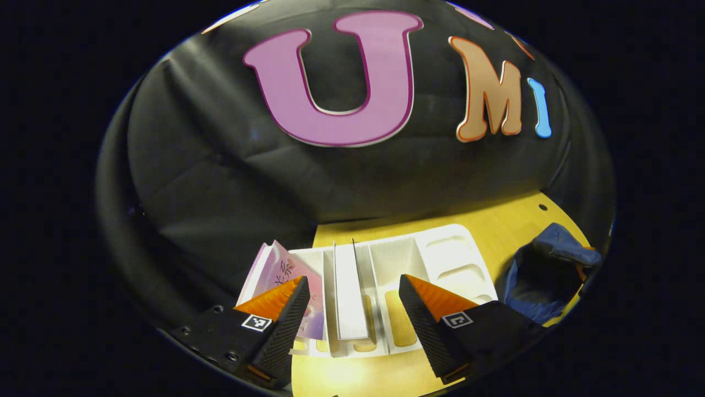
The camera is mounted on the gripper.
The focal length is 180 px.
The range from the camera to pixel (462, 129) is 0.308 m.
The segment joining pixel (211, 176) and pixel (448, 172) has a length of 0.616 m.
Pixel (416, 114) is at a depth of 0.296 m.
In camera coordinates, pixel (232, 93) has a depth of 0.243 m.
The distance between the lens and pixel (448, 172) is 0.404 m.
